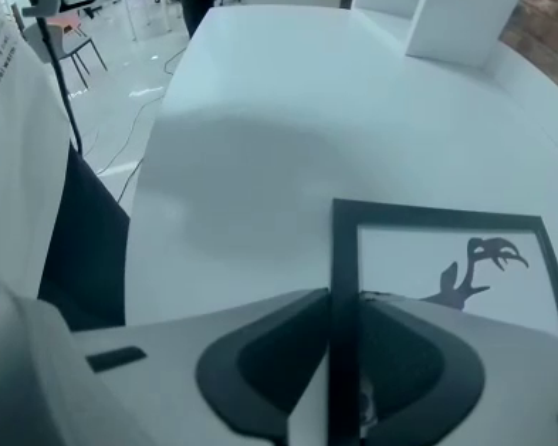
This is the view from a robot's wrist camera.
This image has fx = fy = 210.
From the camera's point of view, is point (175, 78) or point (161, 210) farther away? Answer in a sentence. When point (161, 210) and point (175, 78) are compared by camera distance, the farther is point (175, 78).
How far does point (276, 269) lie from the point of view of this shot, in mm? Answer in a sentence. The range from the camera to point (276, 269) is 134 millimetres.
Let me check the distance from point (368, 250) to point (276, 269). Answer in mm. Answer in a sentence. Taking depth into account, point (368, 250) and point (276, 269) are 60 millimetres apart.
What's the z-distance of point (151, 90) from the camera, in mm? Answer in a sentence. The camera is separated from point (151, 90) by 1510 millimetres.
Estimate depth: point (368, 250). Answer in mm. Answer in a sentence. The depth of point (368, 250) is 133 millimetres.
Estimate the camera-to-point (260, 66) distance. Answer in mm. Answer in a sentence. Point (260, 66) appears at a camera distance of 234 millimetres.
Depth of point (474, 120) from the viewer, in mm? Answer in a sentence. From the viewpoint of this photo, point (474, 120) is 177 millimetres away.
